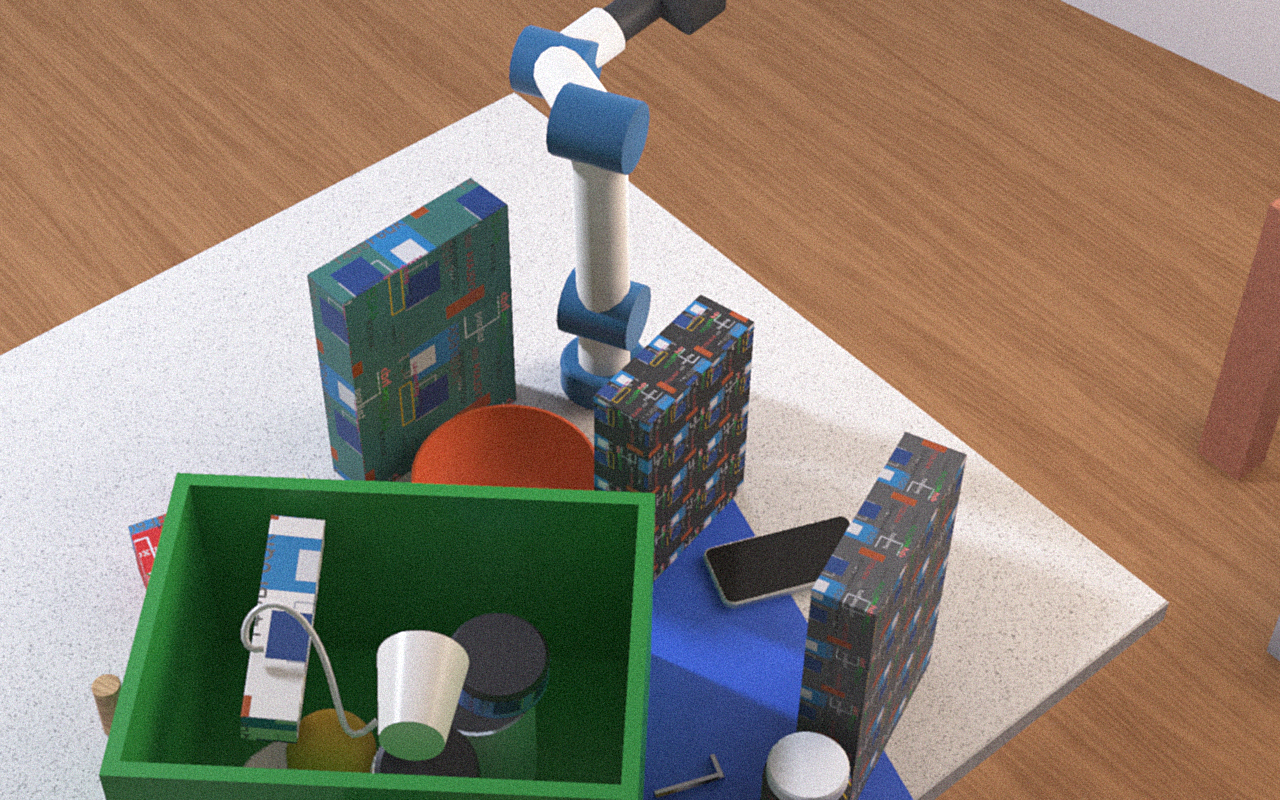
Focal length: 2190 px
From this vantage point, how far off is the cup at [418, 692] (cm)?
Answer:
~169 cm
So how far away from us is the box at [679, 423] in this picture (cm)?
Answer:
~192 cm
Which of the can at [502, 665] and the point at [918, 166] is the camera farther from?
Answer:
The point at [918, 166]
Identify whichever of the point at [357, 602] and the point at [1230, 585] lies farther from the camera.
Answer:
The point at [1230, 585]
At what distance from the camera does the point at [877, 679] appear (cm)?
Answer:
~176 cm
